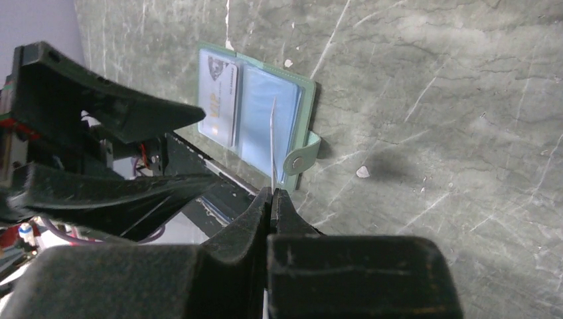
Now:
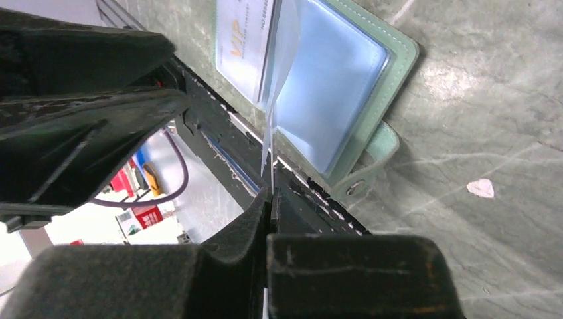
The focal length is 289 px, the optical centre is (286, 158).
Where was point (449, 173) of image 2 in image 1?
[346, 168]
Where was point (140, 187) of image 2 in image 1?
hidden
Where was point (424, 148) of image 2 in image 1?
[332, 155]
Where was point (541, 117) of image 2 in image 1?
[375, 127]
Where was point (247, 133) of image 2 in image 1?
[219, 173]
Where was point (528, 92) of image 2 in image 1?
[368, 115]
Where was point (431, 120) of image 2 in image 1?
[332, 138]
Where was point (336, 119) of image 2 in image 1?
[281, 147]
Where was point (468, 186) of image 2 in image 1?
[356, 173]
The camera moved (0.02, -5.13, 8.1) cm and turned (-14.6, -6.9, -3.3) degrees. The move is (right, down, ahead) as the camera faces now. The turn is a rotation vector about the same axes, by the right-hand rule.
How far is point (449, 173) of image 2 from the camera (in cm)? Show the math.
Match in image 1: (346, 168)
Lens distortion: small
Corrected for the turn = (346, 168) rotated by (14.6, 6.9, 3.3) degrees = (387, 97)
Parallax in y = 97 - 173 = -76 px
Pixels from centre = 97 - 158 = -61 px
Depth = (focal length * move down - pixels from centre * move ahead) / parallax = (289 * (-5.13) - (-61) * 8.1) / (-76) = (-1482.57 - (-494.1)) / (-76) = -988.47 / (-76) = 13.0 cm
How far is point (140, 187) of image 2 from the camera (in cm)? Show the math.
Match in image 1: hidden, so can't triangulate
Estimated depth ~ 137.1 cm
